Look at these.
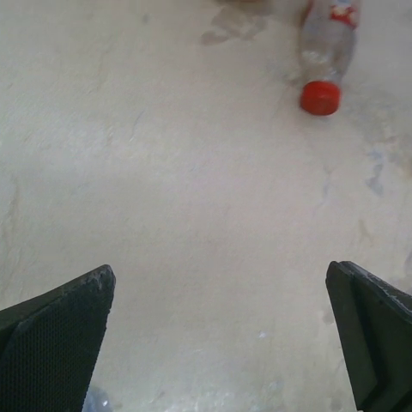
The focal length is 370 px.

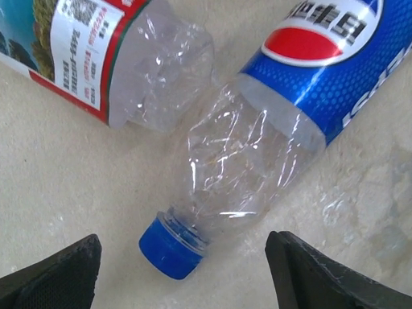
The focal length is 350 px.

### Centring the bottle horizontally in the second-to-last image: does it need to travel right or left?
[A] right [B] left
[B] left

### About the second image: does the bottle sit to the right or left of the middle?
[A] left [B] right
[B] right

